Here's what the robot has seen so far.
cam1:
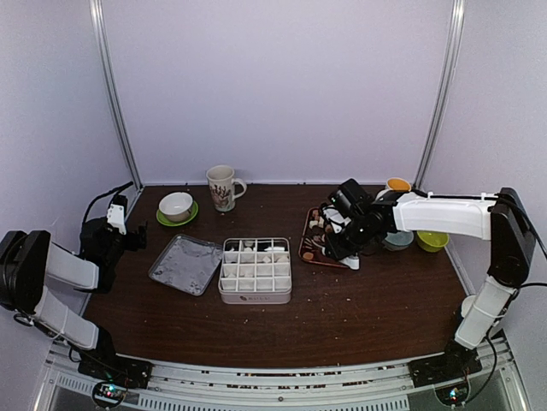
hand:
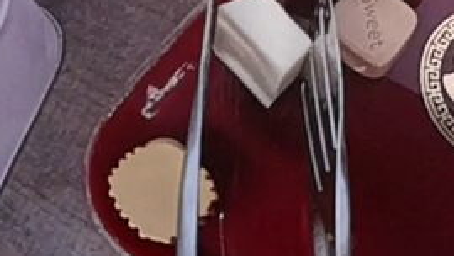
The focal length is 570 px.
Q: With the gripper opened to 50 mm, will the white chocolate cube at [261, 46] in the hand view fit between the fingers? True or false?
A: True.
